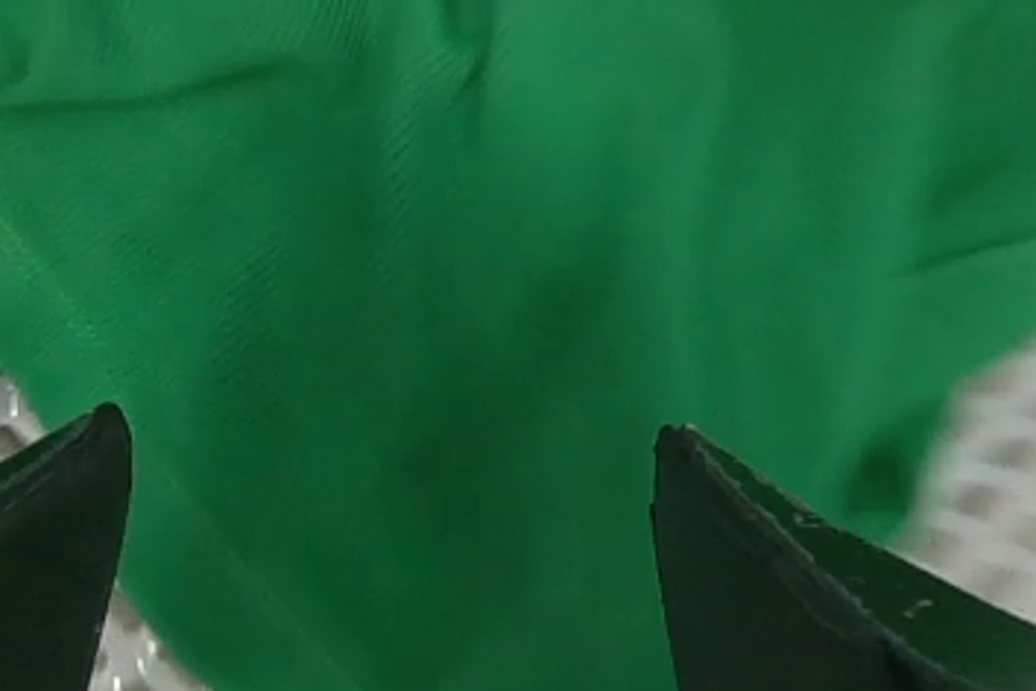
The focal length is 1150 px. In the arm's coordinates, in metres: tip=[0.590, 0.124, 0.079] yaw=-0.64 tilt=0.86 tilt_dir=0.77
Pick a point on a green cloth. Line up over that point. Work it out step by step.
Green cloth: pixel (422, 48)
Spot straight below the gripper: (358, 414)
Offset right in the image ≈ 0.008 m
Offset up in the image ≈ 0.057 m
Image right, in the arm's axes = (cos(yaw), sin(yaw)) = (cos(-0.64), sin(-0.64)) = (0.802, -0.597)
Image up, in the arm's axes = (-sin(yaw), cos(yaw)) = (0.597, 0.802)
Move = offset right × image right + offset up × image up = 0.008 × (0.802, -0.597) + 0.057 × (0.597, 0.802) = (0.040, 0.041) m
Target = tip + move = (0.590, 0.124) + (0.040, 0.041) = (0.630, 0.165) m
Distance to move = √(0.040² + 0.041²) = 0.057 m
Already lined up (within 0.02 m)? 0.057 ≥ 0.02, so no
